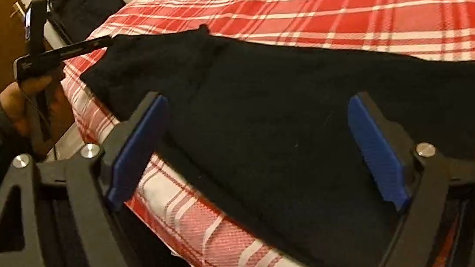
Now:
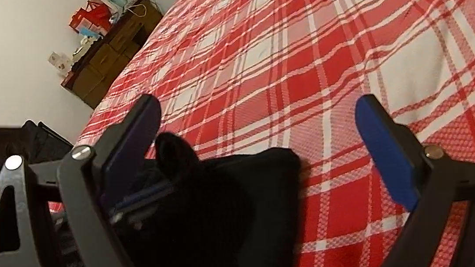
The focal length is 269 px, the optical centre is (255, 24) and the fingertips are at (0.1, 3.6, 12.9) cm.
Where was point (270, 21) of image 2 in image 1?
out of view
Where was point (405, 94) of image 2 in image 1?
out of view
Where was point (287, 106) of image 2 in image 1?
[465, 29]
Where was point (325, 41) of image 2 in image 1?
out of view
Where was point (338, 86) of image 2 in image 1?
out of view
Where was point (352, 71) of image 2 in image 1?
out of view
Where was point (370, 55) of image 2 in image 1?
out of view
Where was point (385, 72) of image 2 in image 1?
out of view
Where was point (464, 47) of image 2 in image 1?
out of view
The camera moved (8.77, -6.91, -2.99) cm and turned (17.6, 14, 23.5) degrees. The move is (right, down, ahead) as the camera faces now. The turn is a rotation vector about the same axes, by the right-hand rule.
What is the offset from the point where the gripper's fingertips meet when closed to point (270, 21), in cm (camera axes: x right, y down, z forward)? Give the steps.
In image 1: out of view, so can't triangulate
Depth by eye ≈ 37.6 cm
Right of the camera ≈ 2.2 cm
Down from the camera ≈ -0.3 cm
From the fingertips = (right, down, depth) - fingertips = (2.2, -0.3, 37.6) - (0.1, 3.6, 12.9) = (2.1, -3.9, 24.7) cm
Would closing now pinch that exact spot? no
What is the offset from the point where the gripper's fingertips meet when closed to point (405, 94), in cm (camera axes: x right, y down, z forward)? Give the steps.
In image 1: out of view, so can't triangulate
Depth by eye ≈ 12.8 cm
Right of the camera ≈ 8.3 cm
Down from the camera ≈ 3.9 cm
From the fingertips = (right, down, depth) - fingertips = (8.3, 3.9, 12.8) - (0.1, 3.6, 12.9) = (8.2, 0.3, -0.1) cm
Would closing now pinch that exact spot? no
